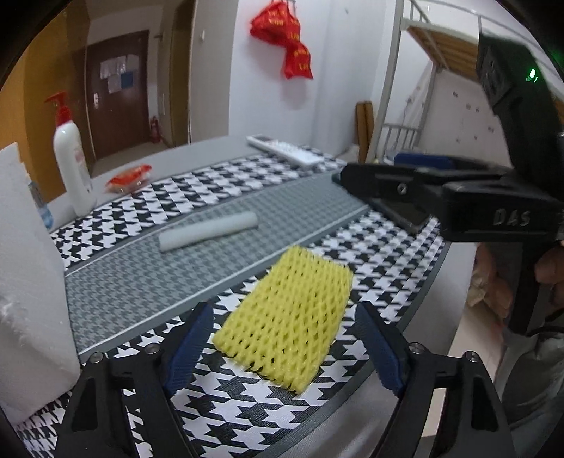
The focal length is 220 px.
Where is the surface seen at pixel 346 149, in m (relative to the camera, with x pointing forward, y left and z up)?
(2.052, -0.654, 0.996)

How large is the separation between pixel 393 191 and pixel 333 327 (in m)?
0.10

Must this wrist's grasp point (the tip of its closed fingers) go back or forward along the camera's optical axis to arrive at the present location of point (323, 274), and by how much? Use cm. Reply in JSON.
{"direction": "forward", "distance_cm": 4.6}

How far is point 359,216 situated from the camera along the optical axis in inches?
10.72

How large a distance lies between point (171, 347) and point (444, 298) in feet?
0.80

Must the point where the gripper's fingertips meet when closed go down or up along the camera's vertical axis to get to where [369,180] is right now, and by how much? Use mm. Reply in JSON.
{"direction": "up", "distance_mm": 68}

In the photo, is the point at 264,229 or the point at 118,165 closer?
the point at 264,229

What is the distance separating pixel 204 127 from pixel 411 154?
1690 mm

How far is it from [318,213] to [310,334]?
0.542ft

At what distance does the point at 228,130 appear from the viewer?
46.91 inches

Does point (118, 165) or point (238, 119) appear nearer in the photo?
point (238, 119)

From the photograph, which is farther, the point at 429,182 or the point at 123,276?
the point at 123,276

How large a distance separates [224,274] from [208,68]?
162.2cm

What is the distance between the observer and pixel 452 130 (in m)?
1.30

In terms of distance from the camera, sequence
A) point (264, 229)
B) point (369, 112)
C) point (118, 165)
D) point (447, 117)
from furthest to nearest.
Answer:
point (118, 165), point (369, 112), point (447, 117), point (264, 229)

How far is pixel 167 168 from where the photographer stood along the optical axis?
0.34 meters

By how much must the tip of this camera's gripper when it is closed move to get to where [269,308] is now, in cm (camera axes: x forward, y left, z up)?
(1.9, 1.0, -1.0)

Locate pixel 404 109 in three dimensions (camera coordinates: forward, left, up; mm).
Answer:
(1591, -1193, 1339)

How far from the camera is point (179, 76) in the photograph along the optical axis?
1700mm

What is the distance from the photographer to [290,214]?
10.19 inches

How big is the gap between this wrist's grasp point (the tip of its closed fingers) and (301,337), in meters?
0.03

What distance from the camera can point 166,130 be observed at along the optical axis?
2391 mm

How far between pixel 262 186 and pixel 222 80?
4.054 feet

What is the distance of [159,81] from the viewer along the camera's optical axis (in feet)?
6.83

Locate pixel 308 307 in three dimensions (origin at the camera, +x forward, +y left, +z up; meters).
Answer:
(0.154, -0.018, -0.045)

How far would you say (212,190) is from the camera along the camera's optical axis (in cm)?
28.7

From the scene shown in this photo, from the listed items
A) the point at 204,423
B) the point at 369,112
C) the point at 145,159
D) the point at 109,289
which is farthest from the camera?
the point at 369,112
